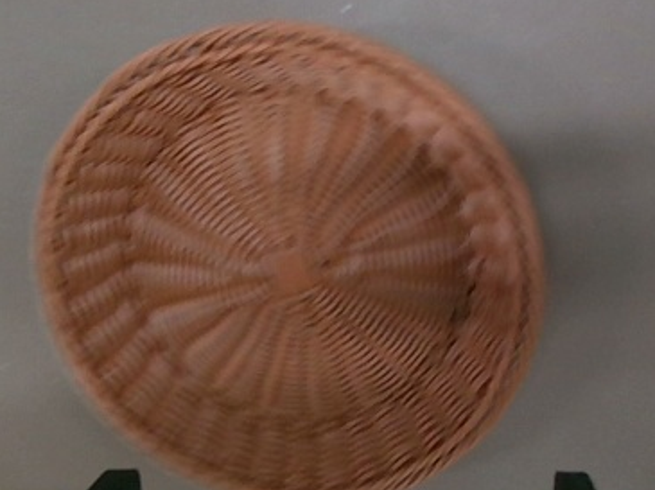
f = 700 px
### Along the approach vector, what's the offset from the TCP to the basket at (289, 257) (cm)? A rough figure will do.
28 centimeters ahead.

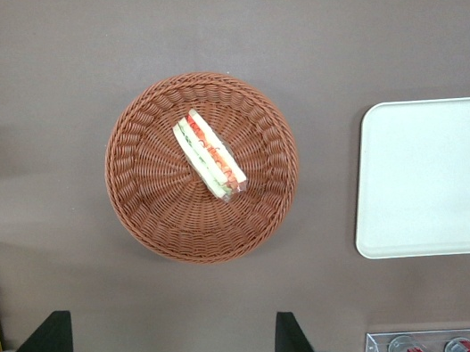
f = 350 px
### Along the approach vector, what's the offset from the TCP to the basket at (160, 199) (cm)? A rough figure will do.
42 centimeters ahead.

